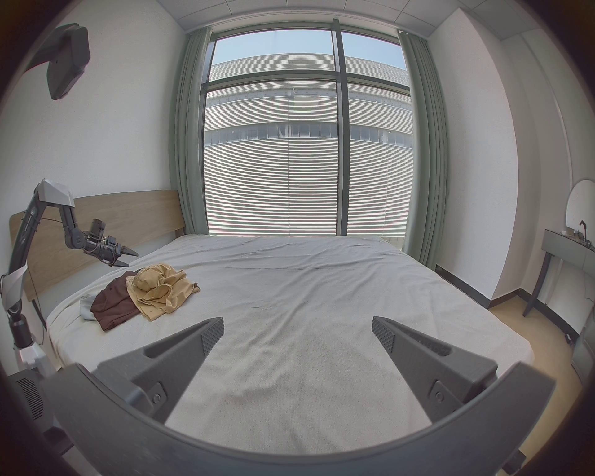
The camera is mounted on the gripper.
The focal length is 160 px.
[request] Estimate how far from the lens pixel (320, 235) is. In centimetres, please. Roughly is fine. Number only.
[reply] 165
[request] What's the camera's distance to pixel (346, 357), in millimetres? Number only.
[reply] 331
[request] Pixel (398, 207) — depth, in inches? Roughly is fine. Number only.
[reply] 57
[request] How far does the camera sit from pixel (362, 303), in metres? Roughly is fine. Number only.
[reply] 0.54
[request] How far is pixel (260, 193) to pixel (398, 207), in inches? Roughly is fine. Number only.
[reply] 56
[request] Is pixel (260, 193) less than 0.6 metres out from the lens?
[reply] nope
